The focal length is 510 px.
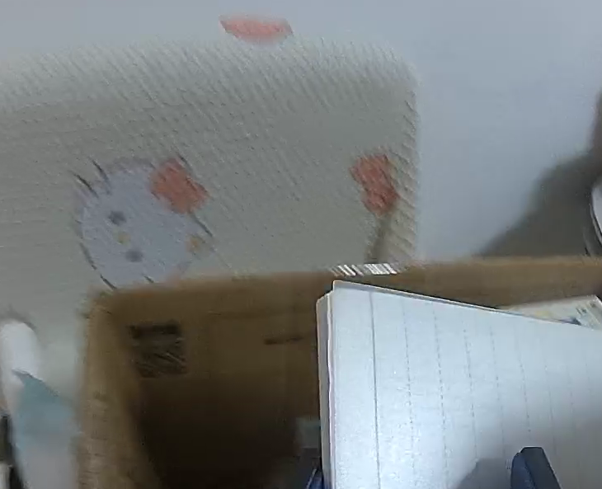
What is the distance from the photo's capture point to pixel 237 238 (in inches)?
16.73

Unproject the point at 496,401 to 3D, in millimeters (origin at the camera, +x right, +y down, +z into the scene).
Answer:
(50, 40, 120)

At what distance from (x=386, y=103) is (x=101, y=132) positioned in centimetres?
21.7

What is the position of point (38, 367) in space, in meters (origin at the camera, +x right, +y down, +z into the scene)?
(-0.217, 0.085, 0.362)

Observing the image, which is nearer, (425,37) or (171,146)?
(171,146)

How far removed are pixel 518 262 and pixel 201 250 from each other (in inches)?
10.29

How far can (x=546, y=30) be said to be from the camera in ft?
1.757

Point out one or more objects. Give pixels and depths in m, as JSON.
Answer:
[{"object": "open cardboard box", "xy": [196, 312], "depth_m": 0.210}, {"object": "white lined spiral notebook", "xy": [485, 427], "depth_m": 0.115}]

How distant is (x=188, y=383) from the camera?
0.742 ft

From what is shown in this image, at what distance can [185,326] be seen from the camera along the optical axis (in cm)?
21.1

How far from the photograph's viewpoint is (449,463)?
0.108m

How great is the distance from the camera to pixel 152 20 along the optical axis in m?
0.411

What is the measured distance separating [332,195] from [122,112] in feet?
0.612

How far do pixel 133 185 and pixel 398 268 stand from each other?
0.230m

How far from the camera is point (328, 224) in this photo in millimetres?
442

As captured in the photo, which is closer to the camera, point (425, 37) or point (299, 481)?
point (299, 481)

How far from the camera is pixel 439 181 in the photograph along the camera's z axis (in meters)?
0.641

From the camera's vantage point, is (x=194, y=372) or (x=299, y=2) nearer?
(x=194, y=372)
